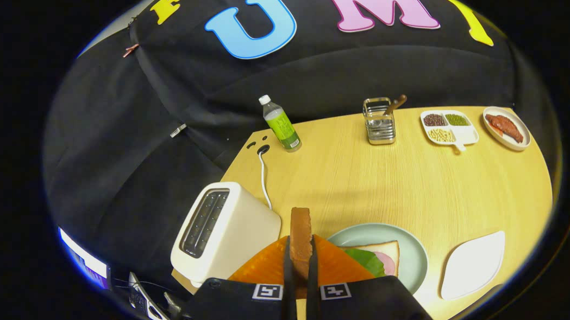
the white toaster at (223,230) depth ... 8.8 in.
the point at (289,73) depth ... 23.0 in.
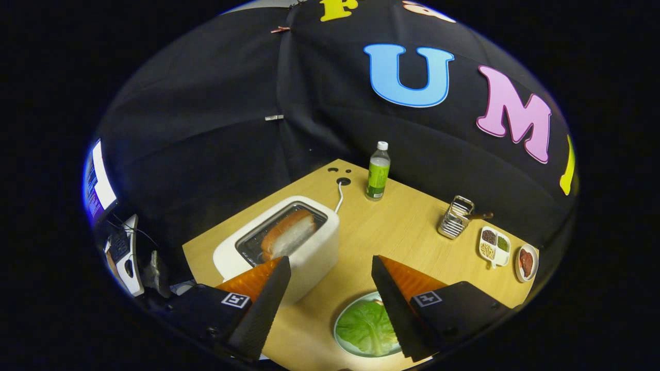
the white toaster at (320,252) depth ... 9.3 in.
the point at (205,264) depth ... 12.5 in.
